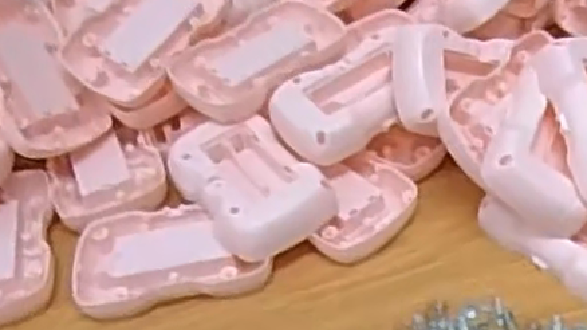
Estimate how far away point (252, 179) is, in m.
0.442
